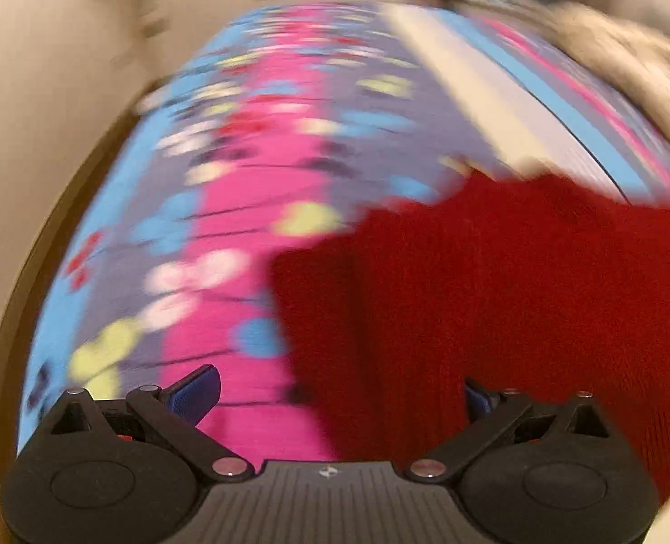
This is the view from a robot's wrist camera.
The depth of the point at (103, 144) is 123.7 centimeters.
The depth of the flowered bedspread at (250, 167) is 32.5 centimeters.
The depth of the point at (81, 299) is 22.9 centimeters.
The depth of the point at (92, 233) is 28.0 centimeters.
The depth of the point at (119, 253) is 25.8 centimeters.
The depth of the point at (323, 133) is 36.6 centimeters.
